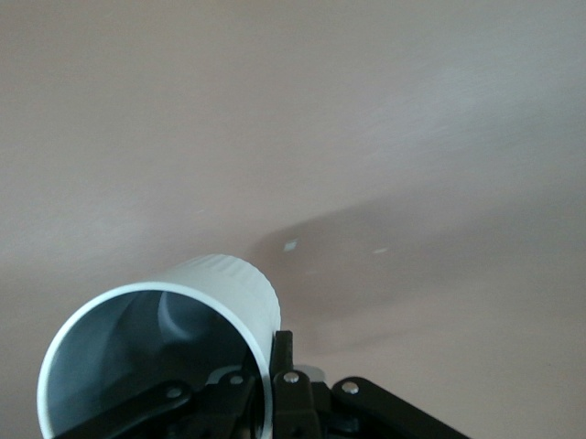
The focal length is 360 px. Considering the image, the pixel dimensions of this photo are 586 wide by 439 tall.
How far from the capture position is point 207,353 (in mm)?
201

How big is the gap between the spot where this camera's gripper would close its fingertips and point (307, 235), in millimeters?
122

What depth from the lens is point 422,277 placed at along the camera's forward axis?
0.273 metres

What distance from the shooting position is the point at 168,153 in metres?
0.273

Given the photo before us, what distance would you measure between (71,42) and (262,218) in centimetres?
19.8

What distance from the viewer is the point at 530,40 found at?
249 millimetres

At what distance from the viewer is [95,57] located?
0.879 ft

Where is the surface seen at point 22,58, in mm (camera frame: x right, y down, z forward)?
(-211, -126, 271)

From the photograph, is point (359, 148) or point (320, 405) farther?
point (359, 148)

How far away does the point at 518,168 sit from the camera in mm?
259

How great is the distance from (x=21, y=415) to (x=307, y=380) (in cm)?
33.1

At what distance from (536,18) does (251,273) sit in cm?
26.3

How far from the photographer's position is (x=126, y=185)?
278mm

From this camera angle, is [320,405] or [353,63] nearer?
[320,405]

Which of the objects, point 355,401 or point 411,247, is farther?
point 411,247

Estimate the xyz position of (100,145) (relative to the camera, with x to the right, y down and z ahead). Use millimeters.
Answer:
(-153, -59, 276)

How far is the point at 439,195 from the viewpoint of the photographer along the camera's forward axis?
0.265 meters

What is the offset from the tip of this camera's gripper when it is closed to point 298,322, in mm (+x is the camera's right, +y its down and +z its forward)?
(13, 21, 119)

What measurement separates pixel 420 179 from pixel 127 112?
0.752 feet

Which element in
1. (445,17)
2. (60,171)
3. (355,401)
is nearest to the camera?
(355,401)

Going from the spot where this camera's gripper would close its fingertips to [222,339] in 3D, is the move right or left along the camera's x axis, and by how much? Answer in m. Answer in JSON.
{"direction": "left", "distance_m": 0.032}

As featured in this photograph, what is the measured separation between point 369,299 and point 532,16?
234 mm

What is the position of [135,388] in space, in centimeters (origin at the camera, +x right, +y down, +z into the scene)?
(-7.6, 7.9, 16.6)

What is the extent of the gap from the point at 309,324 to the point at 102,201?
19.2 centimetres

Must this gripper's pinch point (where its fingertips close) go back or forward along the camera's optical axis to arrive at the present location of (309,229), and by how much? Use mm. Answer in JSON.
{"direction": "forward", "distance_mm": 110}

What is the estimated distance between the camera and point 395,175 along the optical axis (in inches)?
10.44

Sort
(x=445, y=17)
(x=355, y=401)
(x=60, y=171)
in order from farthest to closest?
(x=60, y=171)
(x=445, y=17)
(x=355, y=401)
